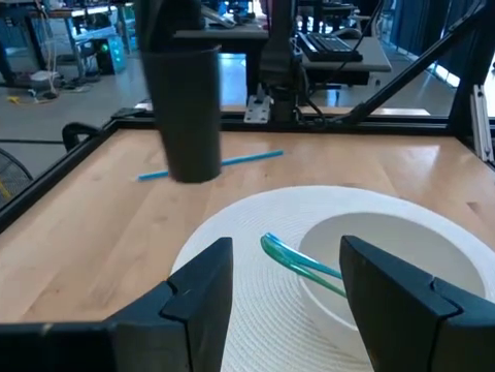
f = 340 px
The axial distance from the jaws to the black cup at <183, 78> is 212 mm.
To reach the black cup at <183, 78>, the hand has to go left.
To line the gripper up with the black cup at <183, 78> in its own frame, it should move 73 mm to the left and 47 mm up.
